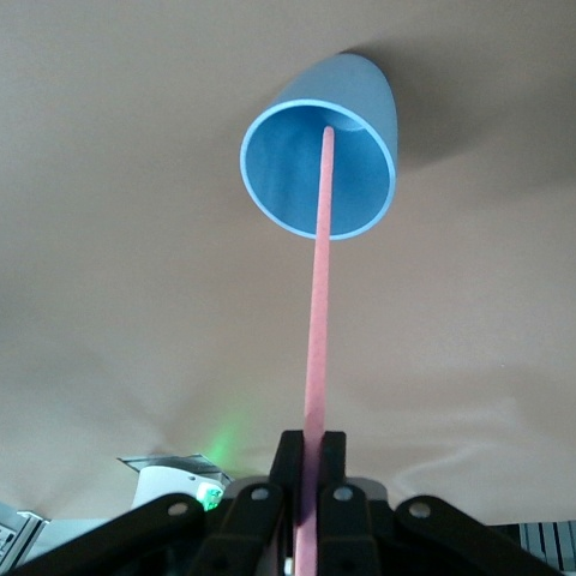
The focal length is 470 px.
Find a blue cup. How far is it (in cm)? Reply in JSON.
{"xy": [341, 93], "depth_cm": 21.3}
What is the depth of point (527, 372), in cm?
46.5
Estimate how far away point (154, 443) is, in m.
0.726
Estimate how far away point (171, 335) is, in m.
0.513
